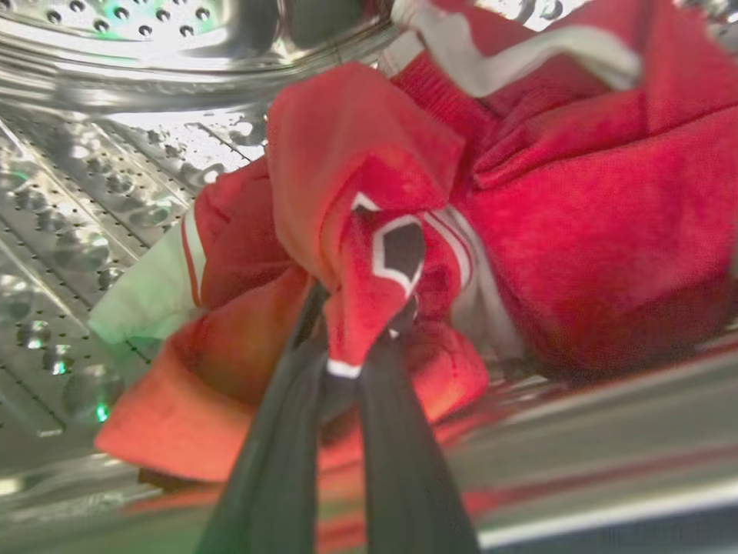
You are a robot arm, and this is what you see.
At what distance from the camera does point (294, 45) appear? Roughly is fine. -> Approx. 283 millimeters.
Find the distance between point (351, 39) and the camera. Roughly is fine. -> Approx. 285 millimeters.
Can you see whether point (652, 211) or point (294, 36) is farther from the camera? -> Point (294, 36).
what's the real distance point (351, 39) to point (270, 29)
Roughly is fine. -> Approx. 62 millimeters.
